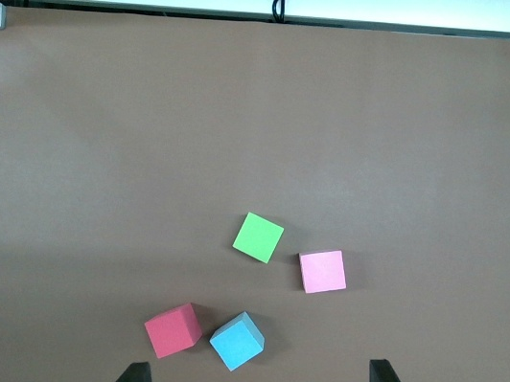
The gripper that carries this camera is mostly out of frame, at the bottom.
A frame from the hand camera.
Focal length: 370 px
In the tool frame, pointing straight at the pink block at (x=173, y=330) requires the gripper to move down.
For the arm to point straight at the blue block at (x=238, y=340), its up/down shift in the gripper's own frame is 6.0 inches down.
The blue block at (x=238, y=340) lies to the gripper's left.
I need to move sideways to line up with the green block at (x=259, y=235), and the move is 1.0 inches left.
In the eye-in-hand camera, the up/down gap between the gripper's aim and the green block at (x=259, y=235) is 0.3 inches up.
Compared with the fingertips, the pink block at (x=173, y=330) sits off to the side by 6.2 inches left.
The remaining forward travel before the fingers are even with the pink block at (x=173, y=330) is 15.4 inches.
